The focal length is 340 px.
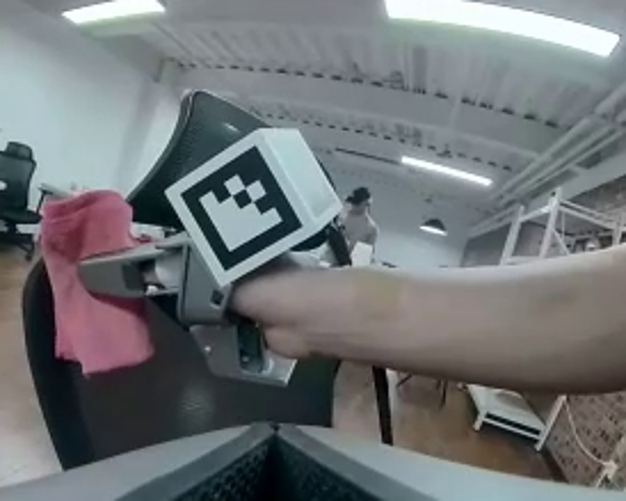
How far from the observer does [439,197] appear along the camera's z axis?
485.4 centimetres

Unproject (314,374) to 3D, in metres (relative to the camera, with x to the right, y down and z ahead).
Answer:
(0.004, 0.204, 0.552)

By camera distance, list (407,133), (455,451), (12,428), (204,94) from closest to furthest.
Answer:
(204,94) < (12,428) < (455,451) < (407,133)

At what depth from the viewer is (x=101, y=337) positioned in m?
0.24

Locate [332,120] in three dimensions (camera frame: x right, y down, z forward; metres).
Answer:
(0.287, -1.795, 4.636)

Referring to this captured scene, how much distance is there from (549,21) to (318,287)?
1903mm

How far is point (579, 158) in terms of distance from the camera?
9.332 feet

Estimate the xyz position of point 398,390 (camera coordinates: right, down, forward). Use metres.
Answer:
(0.753, 1.188, 2.826)

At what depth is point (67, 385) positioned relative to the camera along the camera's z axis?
0.24 m

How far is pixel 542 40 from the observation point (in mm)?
1454

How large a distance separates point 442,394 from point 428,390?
0.13 m

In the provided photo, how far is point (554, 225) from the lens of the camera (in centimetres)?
239.0

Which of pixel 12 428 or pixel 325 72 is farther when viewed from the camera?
pixel 325 72

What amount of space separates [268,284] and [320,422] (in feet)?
1.44

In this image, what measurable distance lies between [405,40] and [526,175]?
231.6 centimetres

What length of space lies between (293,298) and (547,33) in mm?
1977

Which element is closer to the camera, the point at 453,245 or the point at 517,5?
the point at 517,5

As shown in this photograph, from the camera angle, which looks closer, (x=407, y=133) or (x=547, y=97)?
(x=547, y=97)

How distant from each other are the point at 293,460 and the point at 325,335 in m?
0.11

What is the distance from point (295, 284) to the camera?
0.665ft

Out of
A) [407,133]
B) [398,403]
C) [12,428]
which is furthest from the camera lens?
[407,133]

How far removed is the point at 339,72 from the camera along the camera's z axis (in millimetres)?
3688

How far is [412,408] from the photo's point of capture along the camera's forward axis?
8.328 ft
